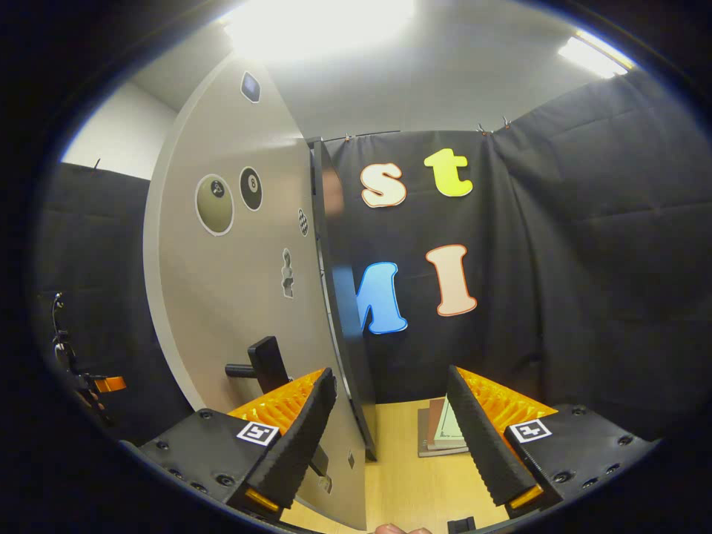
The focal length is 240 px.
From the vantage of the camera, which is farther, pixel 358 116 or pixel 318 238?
pixel 358 116

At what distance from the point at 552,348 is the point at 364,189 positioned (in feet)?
3.206

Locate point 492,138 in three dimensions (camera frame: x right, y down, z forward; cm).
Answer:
(62.2, -71.7, 83.9)

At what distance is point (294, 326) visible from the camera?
0.276 meters

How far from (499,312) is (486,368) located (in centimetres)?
27.2

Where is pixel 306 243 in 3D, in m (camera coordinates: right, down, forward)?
(-0.082, -0.043, 0.382)

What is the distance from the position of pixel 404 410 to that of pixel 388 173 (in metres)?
1.037

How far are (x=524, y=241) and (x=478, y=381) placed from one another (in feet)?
2.799

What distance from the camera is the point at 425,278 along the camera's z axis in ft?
2.729

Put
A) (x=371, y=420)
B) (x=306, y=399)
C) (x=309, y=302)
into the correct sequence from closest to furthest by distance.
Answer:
(x=306, y=399)
(x=309, y=302)
(x=371, y=420)

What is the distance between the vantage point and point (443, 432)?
0.436 meters

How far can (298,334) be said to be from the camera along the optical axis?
0.928 ft

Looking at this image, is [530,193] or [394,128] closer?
[530,193]

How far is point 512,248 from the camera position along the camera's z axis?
760 mm

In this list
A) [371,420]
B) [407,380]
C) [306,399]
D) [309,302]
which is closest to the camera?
[306,399]

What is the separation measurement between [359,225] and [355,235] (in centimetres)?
4.5

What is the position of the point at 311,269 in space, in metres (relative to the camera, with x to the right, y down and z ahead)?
(-0.075, 0.005, 0.391)

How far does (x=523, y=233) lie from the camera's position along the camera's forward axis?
727 mm

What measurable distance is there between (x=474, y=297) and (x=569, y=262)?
0.390 m

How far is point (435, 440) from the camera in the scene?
420 millimetres

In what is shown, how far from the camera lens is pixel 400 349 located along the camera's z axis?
2.652 ft

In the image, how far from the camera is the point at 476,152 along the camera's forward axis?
0.864 meters

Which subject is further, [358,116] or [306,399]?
[358,116]
